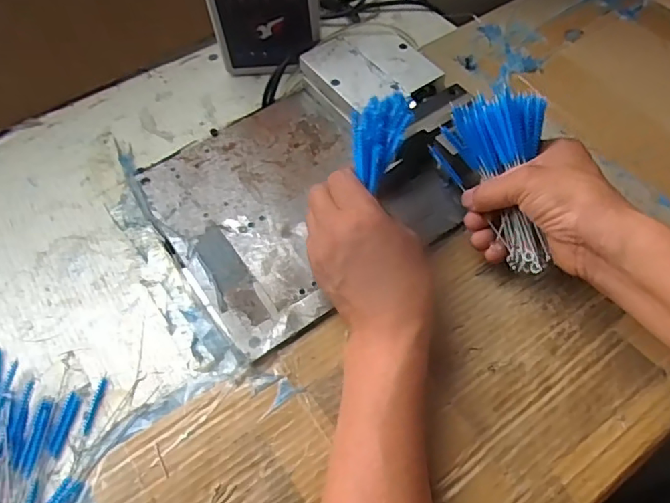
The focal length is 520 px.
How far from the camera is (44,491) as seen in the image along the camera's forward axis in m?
0.357

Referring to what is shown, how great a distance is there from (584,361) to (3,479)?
424mm

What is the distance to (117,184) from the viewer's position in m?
0.508

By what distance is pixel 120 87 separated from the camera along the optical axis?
58.8 centimetres

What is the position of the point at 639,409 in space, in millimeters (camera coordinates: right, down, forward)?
(217, 112, 369)

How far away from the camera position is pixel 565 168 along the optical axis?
35.2 centimetres

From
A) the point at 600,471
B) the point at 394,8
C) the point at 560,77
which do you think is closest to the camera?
the point at 600,471

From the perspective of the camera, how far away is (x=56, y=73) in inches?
22.49

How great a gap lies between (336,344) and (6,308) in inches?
11.17

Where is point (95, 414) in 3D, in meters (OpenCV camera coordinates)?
(-0.178, 0.122, 0.387)

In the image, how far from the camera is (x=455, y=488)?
0.348 metres

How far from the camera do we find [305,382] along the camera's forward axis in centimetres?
39.0

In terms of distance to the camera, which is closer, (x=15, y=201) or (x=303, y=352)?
(x=303, y=352)

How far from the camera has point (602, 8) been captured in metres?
0.616

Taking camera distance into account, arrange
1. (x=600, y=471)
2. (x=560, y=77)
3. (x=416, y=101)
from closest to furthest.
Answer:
(x=600, y=471) → (x=416, y=101) → (x=560, y=77)

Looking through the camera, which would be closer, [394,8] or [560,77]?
[560,77]

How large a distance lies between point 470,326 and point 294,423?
0.502 feet

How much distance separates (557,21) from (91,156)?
543 millimetres

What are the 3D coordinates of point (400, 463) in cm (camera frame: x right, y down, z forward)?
(3.9, 12.4, 30.5)

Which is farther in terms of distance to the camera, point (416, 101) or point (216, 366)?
point (416, 101)

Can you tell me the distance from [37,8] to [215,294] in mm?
383

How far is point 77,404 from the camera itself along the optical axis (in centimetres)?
39.0

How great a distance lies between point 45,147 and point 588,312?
541mm
